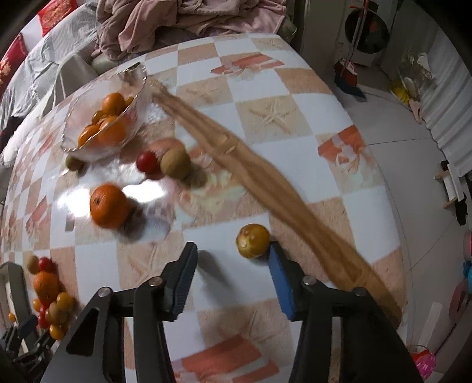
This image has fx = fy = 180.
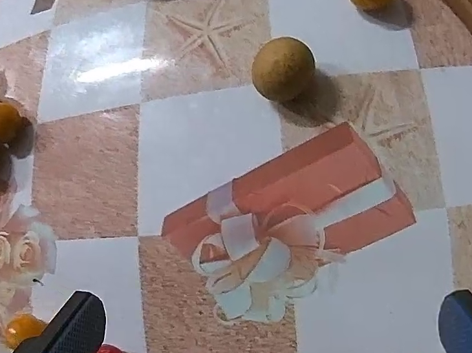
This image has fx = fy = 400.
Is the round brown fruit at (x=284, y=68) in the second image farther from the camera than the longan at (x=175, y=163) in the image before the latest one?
Yep

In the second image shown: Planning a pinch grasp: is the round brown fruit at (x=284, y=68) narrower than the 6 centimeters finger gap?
Yep

